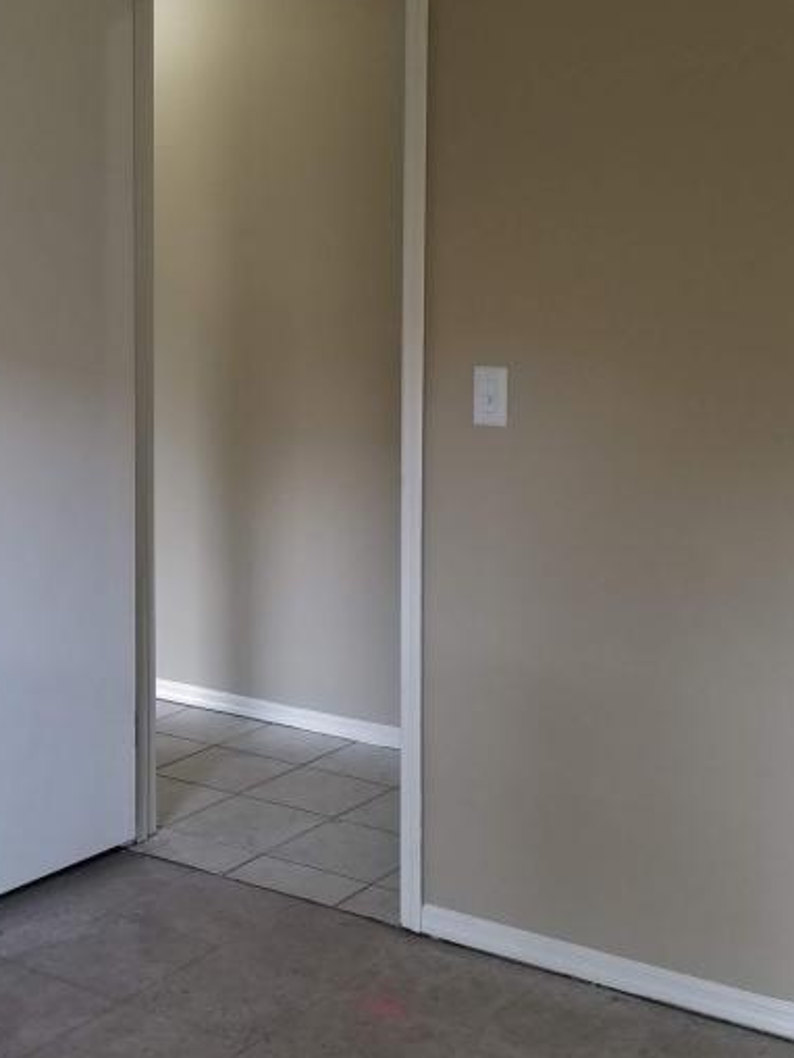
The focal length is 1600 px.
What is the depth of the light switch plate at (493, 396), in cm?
321.9
